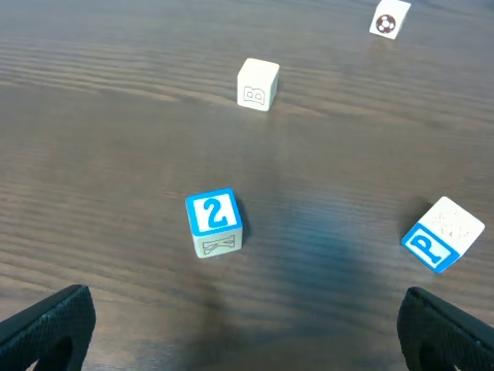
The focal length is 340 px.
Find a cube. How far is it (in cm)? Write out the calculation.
Position in the image: (445, 232)
Edges: (421, 260), (464, 210)
Span in pixels = sqrt((464 - 421)^2 + (260 - 210)^2) = 66 px
Real span: about 4.1 cm
Distance from the camera = focal length * real span / span in pixels = 340 * 4.1 / 66 = 21.1 cm
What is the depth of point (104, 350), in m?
0.185
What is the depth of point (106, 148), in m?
0.272
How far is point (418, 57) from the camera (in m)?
0.358
